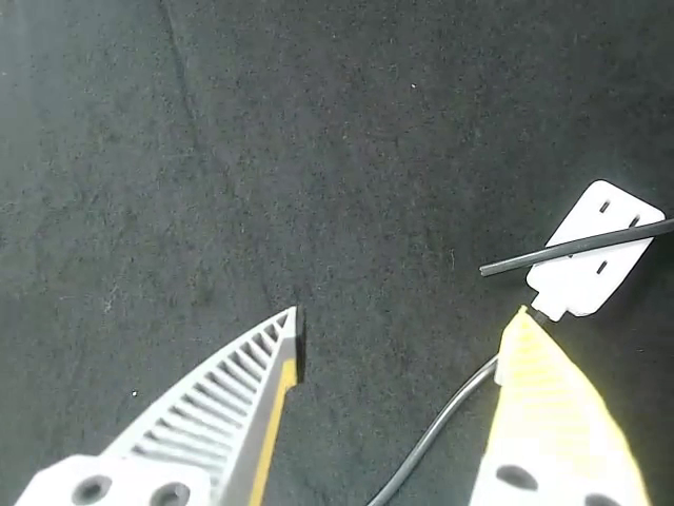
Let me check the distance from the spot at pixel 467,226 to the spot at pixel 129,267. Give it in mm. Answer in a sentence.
The estimated distance from the spot at pixel 129,267 to the spot at pixel 467,226 is 190 mm.
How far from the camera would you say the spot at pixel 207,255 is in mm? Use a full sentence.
The camera's distance to the spot at pixel 207,255 comes out to 267 mm.
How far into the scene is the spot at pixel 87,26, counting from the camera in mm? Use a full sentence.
The camera's distance to the spot at pixel 87,26 comes out to 326 mm.
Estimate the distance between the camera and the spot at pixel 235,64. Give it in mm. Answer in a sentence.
The spot at pixel 235,64 has a depth from the camera of 285 mm.
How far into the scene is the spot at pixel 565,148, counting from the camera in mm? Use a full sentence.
The camera's distance to the spot at pixel 565,148 comes out to 222 mm.
